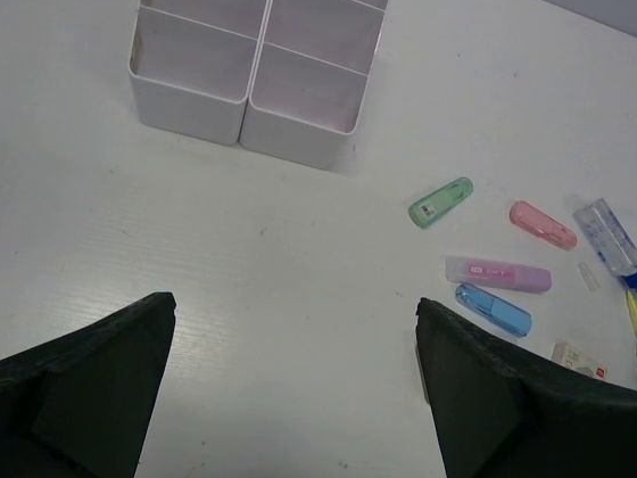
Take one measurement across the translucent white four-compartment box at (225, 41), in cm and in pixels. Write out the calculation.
Real span ≈ 18.6 cm
Opposite edges: (138, 21), (368, 76)
Span in the image = √((368 - 138)² + (76 - 21)²) = 236 px
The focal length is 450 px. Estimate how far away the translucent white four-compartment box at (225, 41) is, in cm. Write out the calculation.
Depth = focal length · real span / span in the image = 450 · 18.6 / 236 = 35.5 cm
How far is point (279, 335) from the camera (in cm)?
39.1
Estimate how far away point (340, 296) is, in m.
0.42
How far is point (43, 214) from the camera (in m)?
0.36
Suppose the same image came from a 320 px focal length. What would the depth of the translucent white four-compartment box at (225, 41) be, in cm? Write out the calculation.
Depth = focal length · real span / span in the image = 320 · 18.6 / 236 = 25.2 cm
